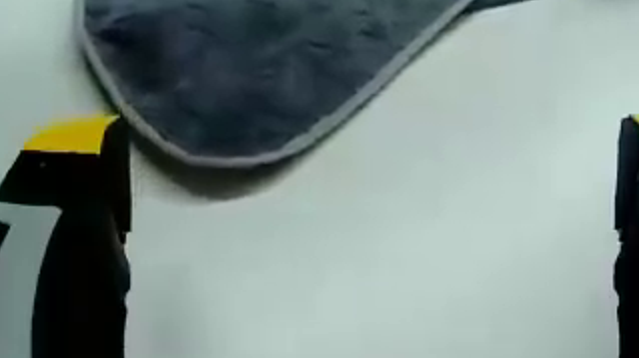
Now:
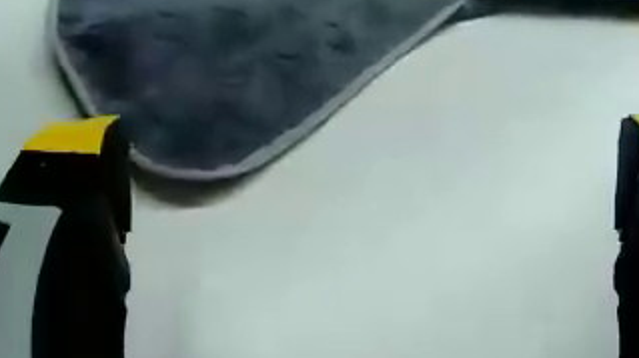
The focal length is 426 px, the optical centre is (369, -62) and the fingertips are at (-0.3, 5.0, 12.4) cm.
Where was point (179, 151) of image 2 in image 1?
[214, 143]
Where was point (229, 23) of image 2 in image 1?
[260, 14]
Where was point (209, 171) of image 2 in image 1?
[250, 158]
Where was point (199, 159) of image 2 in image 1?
[235, 148]
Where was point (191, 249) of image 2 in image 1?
[217, 242]
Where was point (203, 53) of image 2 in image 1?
[233, 44]
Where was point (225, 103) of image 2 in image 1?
[258, 94]
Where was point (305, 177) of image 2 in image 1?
[333, 168]
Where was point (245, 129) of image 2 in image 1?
[279, 119]
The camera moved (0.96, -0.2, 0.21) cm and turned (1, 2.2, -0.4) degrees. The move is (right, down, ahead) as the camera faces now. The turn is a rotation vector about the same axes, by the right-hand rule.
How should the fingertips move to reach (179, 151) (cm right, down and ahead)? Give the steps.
In image 1: (214, 143)
Lens distortion: too large to triangulate
Depth ~ 17.1 cm
Right of the camera ~ -9.1 cm
Down from the camera ~ 10.3 cm
Offset = (right, down, depth) - fingertips = (-9.1, 10.3, 17.1) - (-0.3, 5.0, 12.4) = (-8.8, 5.3, 4.7) cm
Between the fingers? no
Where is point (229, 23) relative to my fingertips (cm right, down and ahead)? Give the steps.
In image 1: (260, 14)
Lens distortion: too large to triangulate
Depth ~ 30.5 cm
Right of the camera ~ -10.6 cm
Down from the camera ~ 6.4 cm
Offset = (right, down, depth) - fingertips = (-10.6, 6.4, 30.5) - (-0.3, 5.0, 12.4) = (-10.3, 1.4, 18.1) cm
Between the fingers? no
